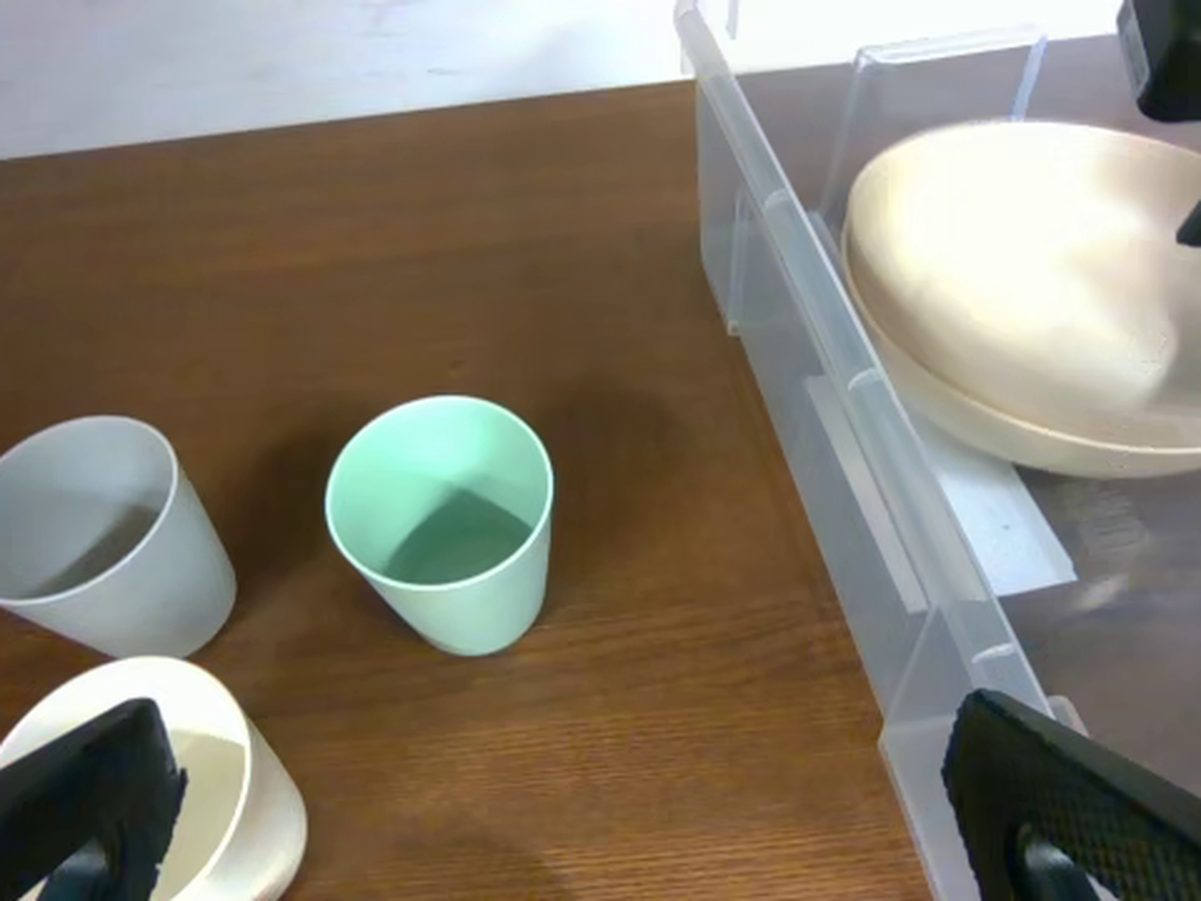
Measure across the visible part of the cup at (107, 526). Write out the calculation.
True size ~ 7.7 cm
Edges: (60, 634), (152, 428)
Apparent size = sqrt((152 - 60)**2 + (634 - 428)**2) = 226 px
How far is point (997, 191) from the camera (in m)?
0.395
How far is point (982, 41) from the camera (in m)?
0.375
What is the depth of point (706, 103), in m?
0.334
